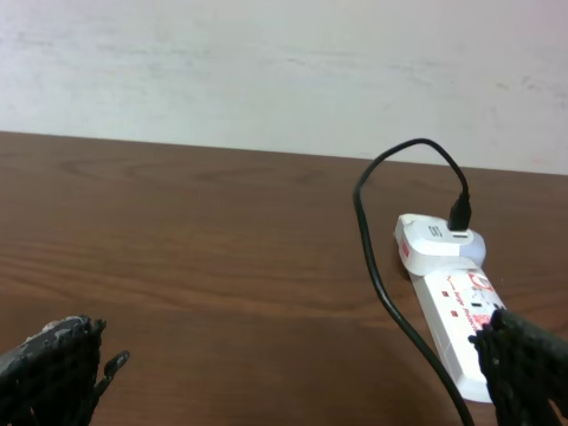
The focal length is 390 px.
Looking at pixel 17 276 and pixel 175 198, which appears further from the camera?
pixel 175 198

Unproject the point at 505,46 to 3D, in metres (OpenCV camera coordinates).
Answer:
(0.303, -0.227, 0.519)

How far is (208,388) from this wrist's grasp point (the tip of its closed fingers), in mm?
189

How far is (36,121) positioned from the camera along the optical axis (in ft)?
1.95

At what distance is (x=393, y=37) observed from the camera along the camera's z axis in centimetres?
51.9

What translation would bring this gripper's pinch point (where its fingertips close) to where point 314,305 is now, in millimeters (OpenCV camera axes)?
(26, 45, 234)

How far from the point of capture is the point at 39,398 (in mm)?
73

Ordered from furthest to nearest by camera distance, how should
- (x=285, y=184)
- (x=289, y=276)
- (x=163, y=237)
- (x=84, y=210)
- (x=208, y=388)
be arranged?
(x=285, y=184) → (x=84, y=210) → (x=163, y=237) → (x=289, y=276) → (x=208, y=388)

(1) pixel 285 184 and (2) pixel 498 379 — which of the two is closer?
(2) pixel 498 379

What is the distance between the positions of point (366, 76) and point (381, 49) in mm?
41

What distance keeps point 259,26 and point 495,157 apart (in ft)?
1.35

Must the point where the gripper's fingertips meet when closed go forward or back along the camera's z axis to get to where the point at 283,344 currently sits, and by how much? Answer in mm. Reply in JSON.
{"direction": "forward", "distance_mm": 197}

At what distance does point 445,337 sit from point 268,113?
408 mm

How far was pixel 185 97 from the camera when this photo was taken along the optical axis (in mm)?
571

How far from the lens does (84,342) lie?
0.290 feet

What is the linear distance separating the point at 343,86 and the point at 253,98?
133mm

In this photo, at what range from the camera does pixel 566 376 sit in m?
0.07

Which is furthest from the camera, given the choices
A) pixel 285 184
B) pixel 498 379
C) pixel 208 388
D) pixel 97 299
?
pixel 285 184

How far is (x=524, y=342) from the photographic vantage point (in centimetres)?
7.8

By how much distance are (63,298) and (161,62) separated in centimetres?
36.8

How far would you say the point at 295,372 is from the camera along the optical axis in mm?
272

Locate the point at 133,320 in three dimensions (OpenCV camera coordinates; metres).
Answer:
(-0.119, 0.085, 0.303)

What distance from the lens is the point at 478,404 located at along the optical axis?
0.25 m

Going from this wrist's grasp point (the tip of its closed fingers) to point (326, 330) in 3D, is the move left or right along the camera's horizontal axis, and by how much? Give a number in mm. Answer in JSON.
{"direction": "right", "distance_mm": 34}

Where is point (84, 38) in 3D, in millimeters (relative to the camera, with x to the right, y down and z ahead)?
(-279, -245, 532)

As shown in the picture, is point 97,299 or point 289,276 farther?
point 289,276

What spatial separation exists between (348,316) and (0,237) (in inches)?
13.73
